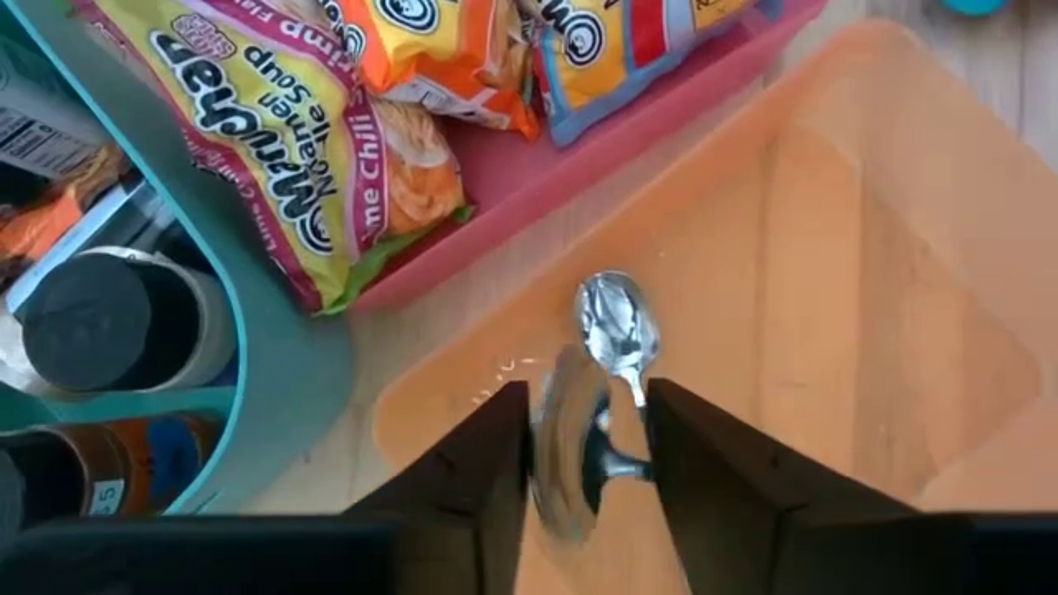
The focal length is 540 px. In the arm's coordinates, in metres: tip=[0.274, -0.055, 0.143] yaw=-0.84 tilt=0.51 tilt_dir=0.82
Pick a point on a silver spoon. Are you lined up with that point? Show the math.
Silver spoon: at (609, 337)
Where the gripper would land: (572, 391)
Offset right in the image ≈ 0.016 m
Offset up in the image ≈ 0.024 m
Image right, in the arm's axes = (cos(yaw), sin(yaw)) = (cos(-0.84), sin(-0.84)) = (0.667, -0.745)
Image up, in the arm's axes = (-sin(yaw), cos(yaw)) = (0.745, 0.667)
Move = offset right × image right + offset up × image up = 0.016 × (0.667, -0.745) + 0.024 × (0.745, 0.667) = (0.029, 0.004) m
Goal = tip + move = (0.274, -0.055) + (0.029, 0.004) = (0.303, -0.051) m
Distance to move = √(0.029² + 0.004²) = 0.029 m
Lined up (within 0.02 m)? 0.029 ≥ 0.02, so no
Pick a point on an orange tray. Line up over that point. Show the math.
Orange tray: at (862, 281)
Where the gripper would land: (572, 391)
Offset right in the image ≈ 0.133 m
Offset up in the image ≈ 0.049 m
Image right, in the arm's axes = (cos(yaw), sin(yaw)) = (cos(-0.84), sin(-0.84)) = (0.667, -0.745)
Image up, in the arm's axes = (-sin(yaw), cos(yaw)) = (0.745, 0.667)
Move = offset right × image right + offset up × image up = 0.133 × (0.667, -0.745) + 0.049 × (0.745, 0.667) = (0.125, -0.066) m
Goal = tip + move = (0.274, -0.055) + (0.125, -0.066) = (0.399, -0.121) m
Distance to move = √(0.125² + (-0.066)²) = 0.141 m
Lined up before the move (within 0.02 m)? 0.141 ≥ 0.02, so no
